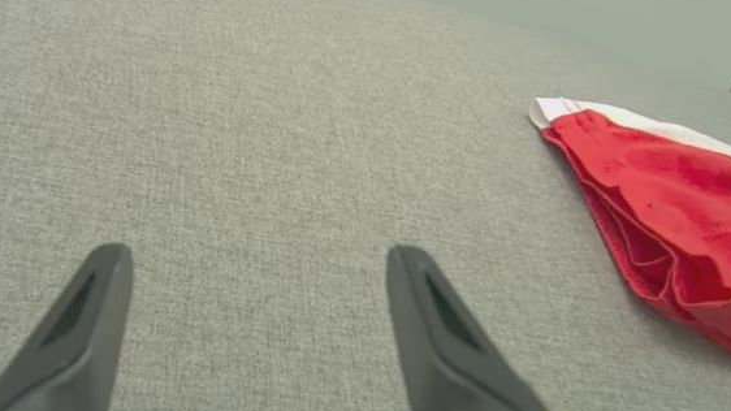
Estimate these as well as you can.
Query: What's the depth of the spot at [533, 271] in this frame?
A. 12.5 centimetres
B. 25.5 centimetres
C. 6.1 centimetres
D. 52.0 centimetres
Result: B. 25.5 centimetres
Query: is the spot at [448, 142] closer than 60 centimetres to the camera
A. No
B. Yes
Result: B. Yes
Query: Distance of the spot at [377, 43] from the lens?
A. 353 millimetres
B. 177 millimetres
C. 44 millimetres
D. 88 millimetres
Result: A. 353 millimetres
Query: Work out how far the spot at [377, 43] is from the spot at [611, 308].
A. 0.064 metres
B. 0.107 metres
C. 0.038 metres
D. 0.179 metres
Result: D. 0.179 metres
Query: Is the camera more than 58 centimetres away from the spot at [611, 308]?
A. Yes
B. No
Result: B. No
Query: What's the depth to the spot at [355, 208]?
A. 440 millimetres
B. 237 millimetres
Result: B. 237 millimetres
